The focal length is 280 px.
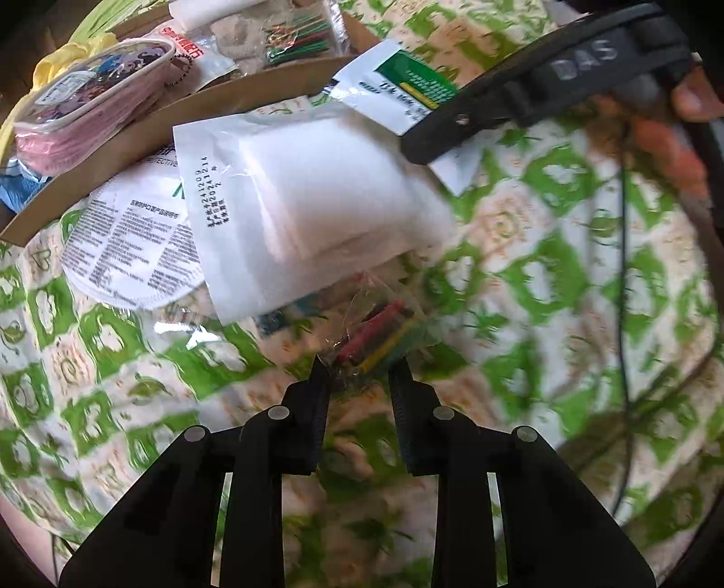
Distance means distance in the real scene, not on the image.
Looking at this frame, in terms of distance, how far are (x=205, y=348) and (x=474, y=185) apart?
14.7 cm

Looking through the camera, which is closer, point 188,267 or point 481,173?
point 188,267

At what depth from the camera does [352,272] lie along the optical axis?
0.12 m

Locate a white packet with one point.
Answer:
(312, 213)

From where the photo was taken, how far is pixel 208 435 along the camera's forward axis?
0.219ft

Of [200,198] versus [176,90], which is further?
[176,90]

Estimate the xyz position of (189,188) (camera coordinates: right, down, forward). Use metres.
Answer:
(-0.071, -0.045, 0.095)

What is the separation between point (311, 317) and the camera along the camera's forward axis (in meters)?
0.12

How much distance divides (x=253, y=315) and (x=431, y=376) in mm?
85

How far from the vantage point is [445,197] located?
5.13 inches

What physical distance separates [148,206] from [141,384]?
8.4cm

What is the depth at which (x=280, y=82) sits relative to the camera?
5.07 inches

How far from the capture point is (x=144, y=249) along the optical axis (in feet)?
0.32

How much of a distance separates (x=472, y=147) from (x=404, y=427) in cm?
13.0

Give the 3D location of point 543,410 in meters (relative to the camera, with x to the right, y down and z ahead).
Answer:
(0.081, 0.051, 0.096)

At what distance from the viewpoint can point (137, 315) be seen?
0.09 meters

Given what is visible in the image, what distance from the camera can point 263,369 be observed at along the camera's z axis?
0.365ft
